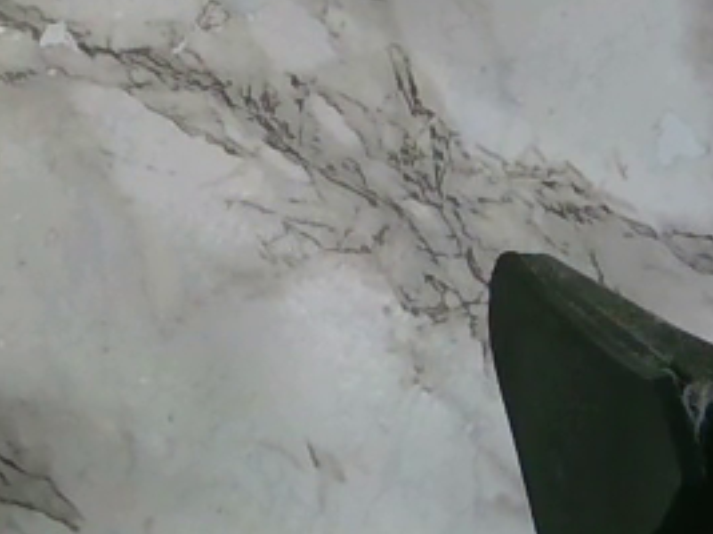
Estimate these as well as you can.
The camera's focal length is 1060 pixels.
- Does the camera see point column 618, row 332 at a greater distance than point column 511, row 244? (yes/no)
- No
- From this vantage point, how far off is point column 116, row 393? Roughly is fine. Write numbers in words.
- Twenty-eight centimetres
- how far is point column 618, row 332 from point column 425, row 404 in real life
Roughly is fine. Write numbers in words.
- Eighteen centimetres
